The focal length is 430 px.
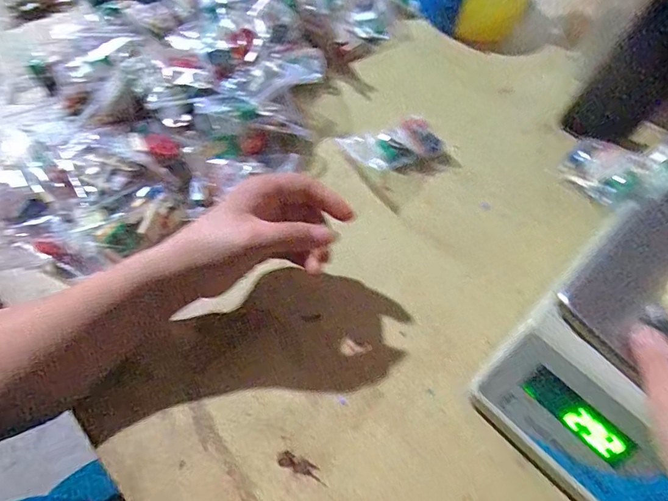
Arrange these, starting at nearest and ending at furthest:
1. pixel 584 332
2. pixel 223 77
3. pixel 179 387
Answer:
pixel 584 332 < pixel 179 387 < pixel 223 77

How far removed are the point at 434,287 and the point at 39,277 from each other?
0.38 m

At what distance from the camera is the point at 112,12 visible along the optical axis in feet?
1.73

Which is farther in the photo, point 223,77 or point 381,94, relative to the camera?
point 381,94

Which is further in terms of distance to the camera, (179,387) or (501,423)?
(179,387)

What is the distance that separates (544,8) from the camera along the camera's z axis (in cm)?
57.1

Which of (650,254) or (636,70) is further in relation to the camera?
(636,70)

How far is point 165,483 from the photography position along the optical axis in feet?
1.08

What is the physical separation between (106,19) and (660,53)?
0.62 m

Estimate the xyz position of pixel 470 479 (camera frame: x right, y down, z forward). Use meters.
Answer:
(0.108, 0.182, 0.339)

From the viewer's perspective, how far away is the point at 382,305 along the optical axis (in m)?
0.40

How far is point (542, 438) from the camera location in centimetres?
33.1

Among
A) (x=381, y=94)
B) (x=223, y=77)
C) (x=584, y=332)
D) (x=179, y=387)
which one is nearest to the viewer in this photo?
(x=584, y=332)

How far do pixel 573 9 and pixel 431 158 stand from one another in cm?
32.2

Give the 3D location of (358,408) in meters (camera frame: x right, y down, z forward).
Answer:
(0.020, 0.132, 0.359)

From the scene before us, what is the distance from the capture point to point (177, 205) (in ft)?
1.37

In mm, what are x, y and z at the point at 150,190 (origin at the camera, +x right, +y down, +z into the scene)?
(-177, -58, 410)

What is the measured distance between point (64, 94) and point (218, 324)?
319mm

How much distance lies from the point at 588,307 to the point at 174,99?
434 millimetres

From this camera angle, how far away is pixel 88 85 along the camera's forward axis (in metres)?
0.45

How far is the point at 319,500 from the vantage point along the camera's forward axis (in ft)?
1.08

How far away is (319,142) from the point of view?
478 mm

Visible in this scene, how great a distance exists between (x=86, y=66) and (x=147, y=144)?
0.13m
